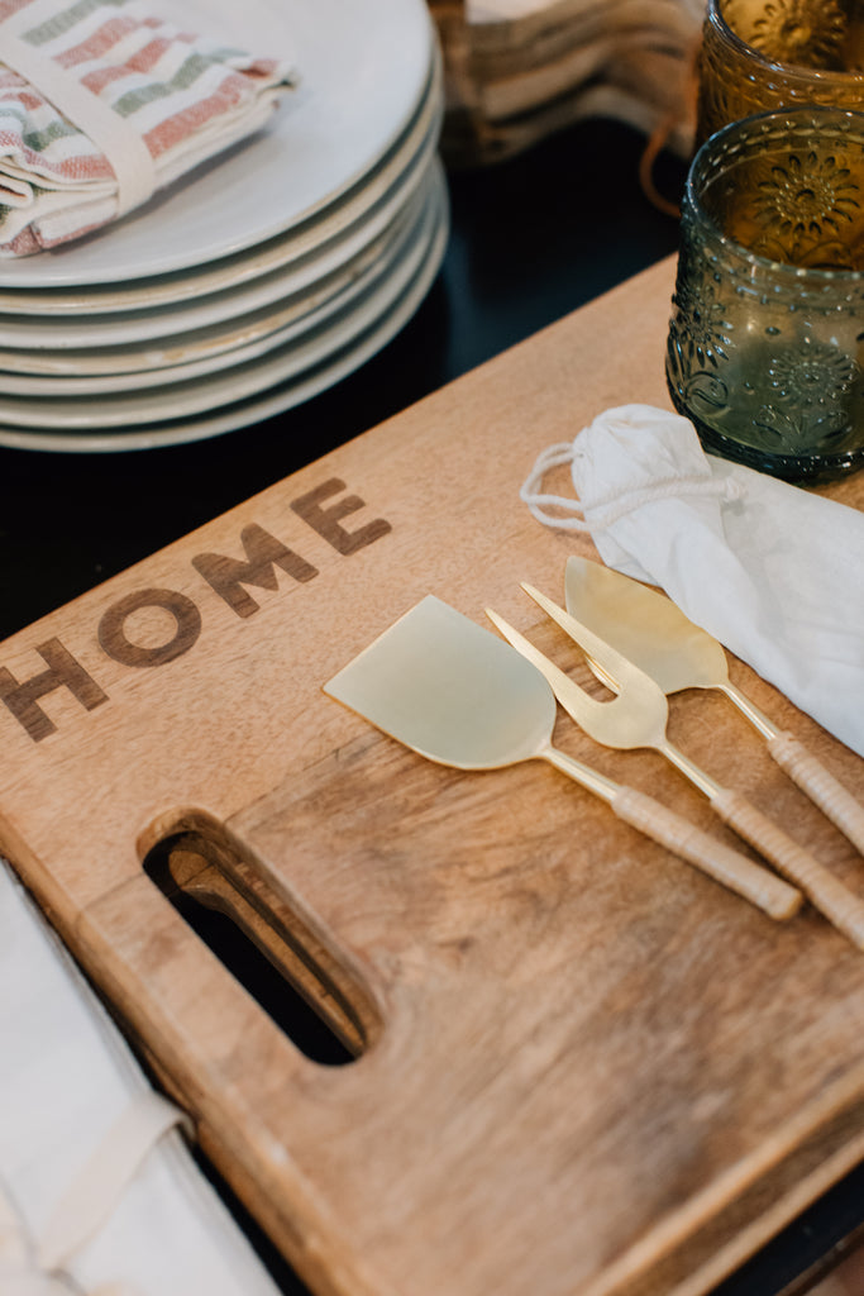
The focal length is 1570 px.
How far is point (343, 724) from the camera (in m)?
0.426
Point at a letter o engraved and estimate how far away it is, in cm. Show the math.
Pixel: (139, 651)
Edges: (99, 641), (200, 615)
Size in the image = sqrt((200 - 99)^2 + (641 - 615)^2) = 104 px
Actual size ≈ 3.0 cm
Depth = focal length * actual size / size in the image = 1570 * 3.0 / 104 = 45.3 cm
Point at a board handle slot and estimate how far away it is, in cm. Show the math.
Pixel: (258, 947)
Edges: (162, 841), (357, 1056)
Size in the image = sqrt((357 - 162)^2 + (1056 - 841)^2) = 290 px
Actual size ≈ 8.0 cm
Depth = focal length * actual size / size in the image = 1570 * 8.0 / 290 = 43.3 cm
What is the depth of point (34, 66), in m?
0.485
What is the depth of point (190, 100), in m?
0.486
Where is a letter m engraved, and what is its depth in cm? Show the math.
Pixel: (252, 570)
Edges: (205, 580), (300, 556)
Size in the image = sqrt((300 - 205)^2 + (580 - 556)^2) = 98 px
Actual size ≈ 2.9 cm
Depth = focal length * actual size / size in the image = 1570 * 2.9 / 98 = 46.5 cm
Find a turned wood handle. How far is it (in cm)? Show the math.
Pixel: (706, 853)
Edges: (614, 796), (797, 910)
Size in the image = sqrt((797 - 614)^2 + (910 - 796)^2) = 216 px
Actual size ≈ 5.3 cm
Depth = focal length * actual size / size in the image = 1570 * 5.3 / 216 = 38.5 cm
